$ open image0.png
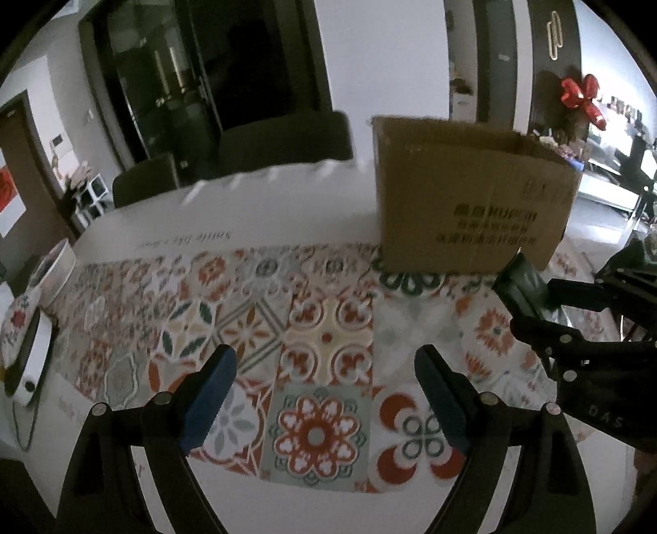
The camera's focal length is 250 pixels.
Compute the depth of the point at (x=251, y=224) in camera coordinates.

16.0 in

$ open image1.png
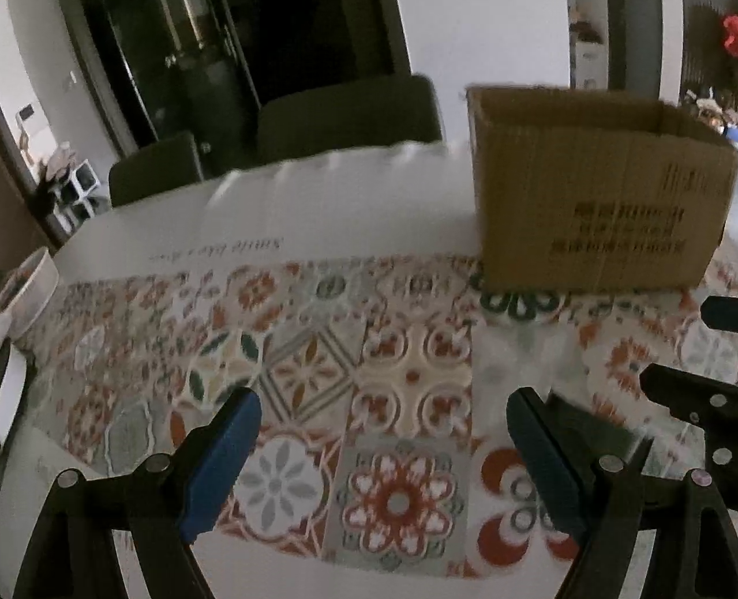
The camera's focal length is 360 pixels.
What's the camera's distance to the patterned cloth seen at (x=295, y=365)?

11.8 in

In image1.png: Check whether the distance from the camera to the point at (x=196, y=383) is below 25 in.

yes

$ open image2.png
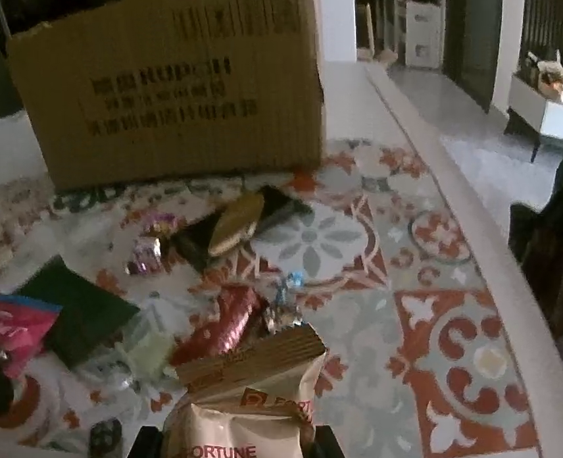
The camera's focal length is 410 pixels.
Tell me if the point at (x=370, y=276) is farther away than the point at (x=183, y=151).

no

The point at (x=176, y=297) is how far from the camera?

8.8 in

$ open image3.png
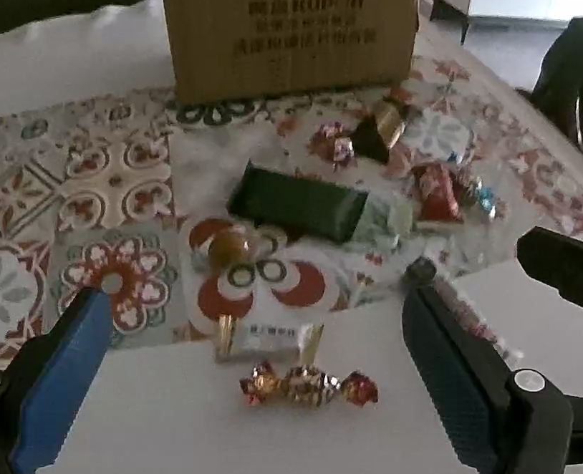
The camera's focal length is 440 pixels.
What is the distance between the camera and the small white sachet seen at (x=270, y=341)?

9.0 in

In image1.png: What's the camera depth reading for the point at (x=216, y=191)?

24.1 in

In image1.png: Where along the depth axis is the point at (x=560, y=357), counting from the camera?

9.7 in

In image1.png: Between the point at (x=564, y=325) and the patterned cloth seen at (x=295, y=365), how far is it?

9.1 in

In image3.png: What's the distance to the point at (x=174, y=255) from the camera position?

10.9 in

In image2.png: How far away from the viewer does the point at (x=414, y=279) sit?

8.9 in

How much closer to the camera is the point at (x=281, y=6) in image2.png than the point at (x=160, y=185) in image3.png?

3.1 in

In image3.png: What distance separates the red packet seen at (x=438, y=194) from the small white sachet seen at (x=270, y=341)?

6.0 in

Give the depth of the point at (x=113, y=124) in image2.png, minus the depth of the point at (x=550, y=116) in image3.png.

-7.4 in

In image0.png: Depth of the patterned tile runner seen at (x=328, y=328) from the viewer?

10.1 in

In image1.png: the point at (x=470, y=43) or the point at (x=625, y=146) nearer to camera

the point at (x=625, y=146)

